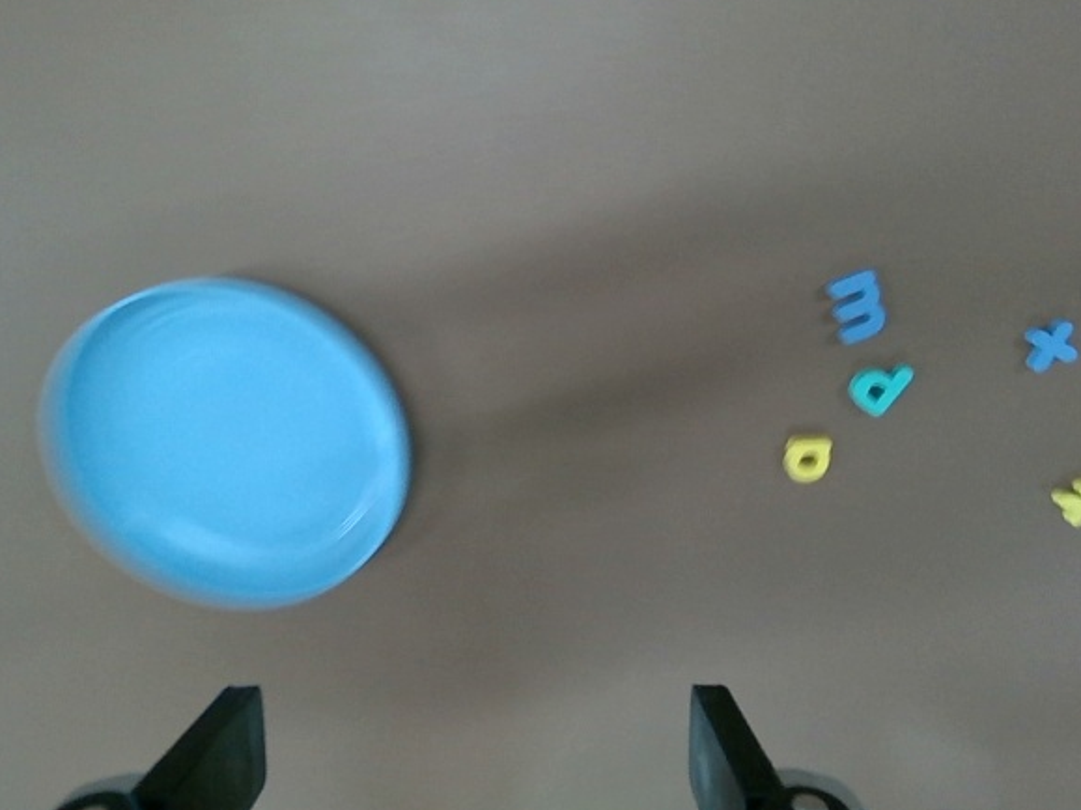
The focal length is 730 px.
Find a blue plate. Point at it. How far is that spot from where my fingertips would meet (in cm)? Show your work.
Where the fingertips would meet: at (479, 701), depth ~ 16.4 cm
Blue plate: at (226, 448), depth ~ 42.3 cm
Forward = object depth - fingertip depth = 42.3 - 16.4 = 25.9 cm
Right of the fingertips ~ -16.4 cm
Down from the fingertips ~ -5.0 cm
Distance = sqrt(forward**2 + right**2 + down**2) = sqrt(25.9**2 + (-16.4)**2 + (-5.0)**2) = 31.1 cm
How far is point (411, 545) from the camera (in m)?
0.454
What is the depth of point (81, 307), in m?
0.397
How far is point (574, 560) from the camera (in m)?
0.458
